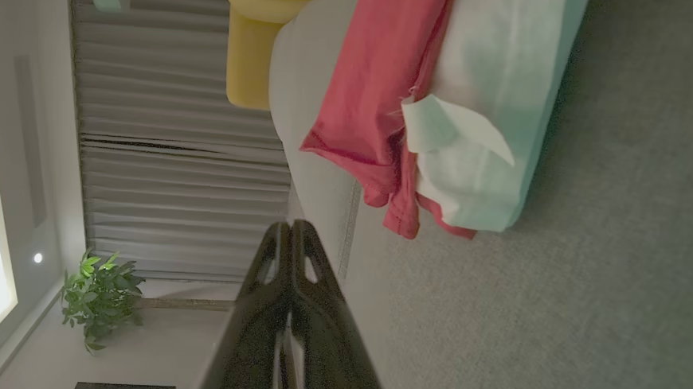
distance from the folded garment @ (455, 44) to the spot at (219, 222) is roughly 398cm
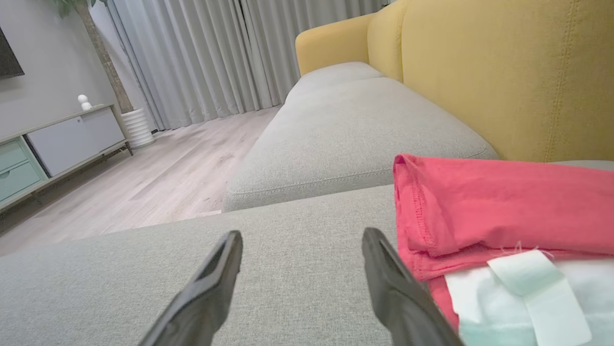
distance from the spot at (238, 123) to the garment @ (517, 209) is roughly 315cm
